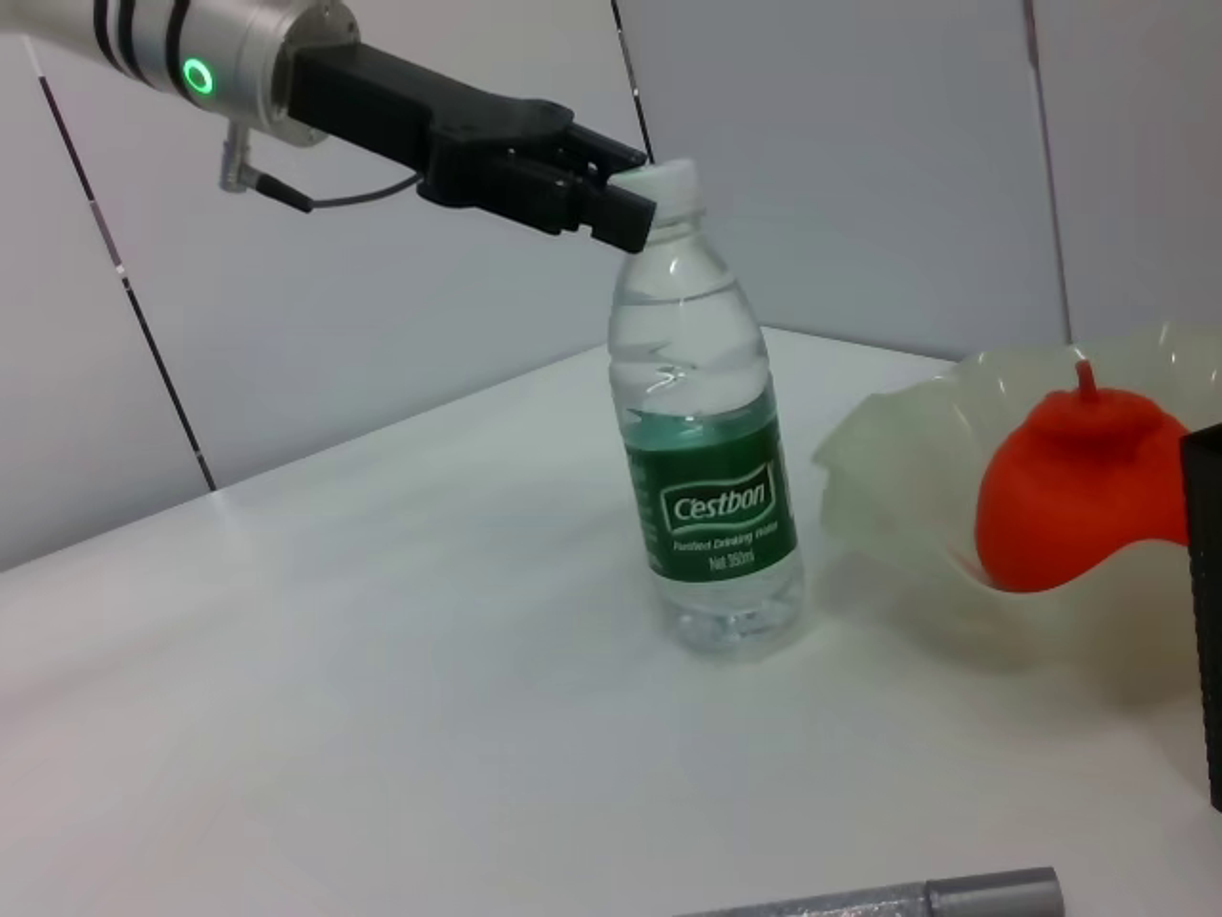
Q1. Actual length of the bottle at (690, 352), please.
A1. 0.186 meters.

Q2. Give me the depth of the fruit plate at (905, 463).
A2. 0.487 meters.

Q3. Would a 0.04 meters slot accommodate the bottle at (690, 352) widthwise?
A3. No.

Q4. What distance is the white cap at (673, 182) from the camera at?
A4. 0.409 meters.

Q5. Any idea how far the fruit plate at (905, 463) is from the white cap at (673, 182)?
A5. 0.162 meters.

